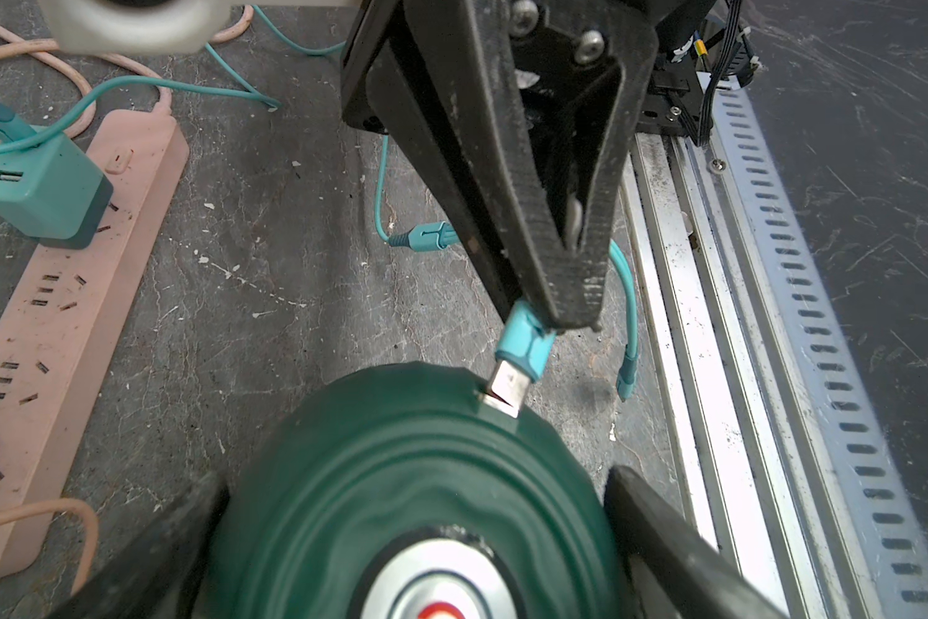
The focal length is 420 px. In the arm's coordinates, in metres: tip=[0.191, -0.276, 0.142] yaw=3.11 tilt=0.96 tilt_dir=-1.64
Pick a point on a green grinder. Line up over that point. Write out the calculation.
Green grinder: pixel (415, 526)
Going straight down, the gripper lands at: (416, 499)
Gap right in the image ≈ -0.001 m
Gap up in the image ≈ -0.004 m
Image right, in the arm's axes = (cos(yaw), sin(yaw)) = (cos(3.11), sin(3.11)) = (-1.000, 0.032)
Image up, in the arm's axes = (-sin(yaw), cos(yaw)) = (-0.032, -1.000)
Move = gap right × image right + gap up × image up = -0.001 × (-1.000, 0.032) + (-0.004) × (-0.032, -1.000) = (0.001, 0.004) m
New position = tip + move = (0.191, -0.276) + (0.001, 0.004) = (0.192, -0.272) m
Distance to move = √(0.001² + 0.004²) = 0.004 m
Already lined up (within 0.02 m)? 0.004 < 0.02, so yes
